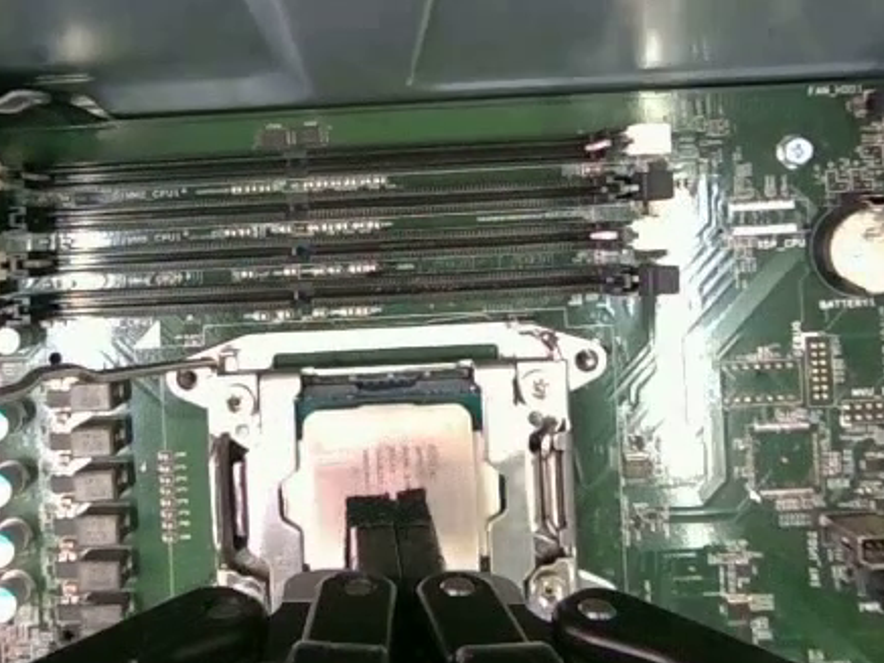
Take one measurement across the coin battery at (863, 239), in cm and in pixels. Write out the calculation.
Actual span ≈ 2.3 cm
Edge pixels: (863, 195), (863, 295)
Apparent span = 295 - 195 = 100 px
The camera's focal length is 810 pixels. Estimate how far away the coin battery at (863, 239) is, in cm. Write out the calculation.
Depth = focal length * actual span / apparent span = 810 * 2.3 / 100 = 18.6 cm
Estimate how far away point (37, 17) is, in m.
0.117
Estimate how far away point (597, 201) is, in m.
0.186
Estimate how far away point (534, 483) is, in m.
0.182
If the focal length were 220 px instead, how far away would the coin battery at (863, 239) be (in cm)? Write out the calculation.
Depth = focal length * actual span / apparent span = 220 * 2.3 / 100 = 5.1 cm
